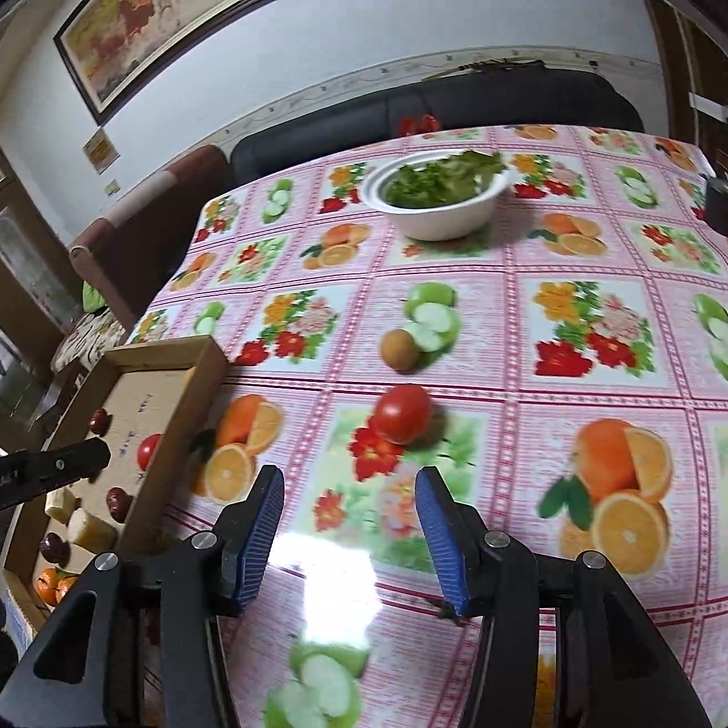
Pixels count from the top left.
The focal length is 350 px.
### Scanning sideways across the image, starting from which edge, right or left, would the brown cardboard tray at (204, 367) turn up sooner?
left

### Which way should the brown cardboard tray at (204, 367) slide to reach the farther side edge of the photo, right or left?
right

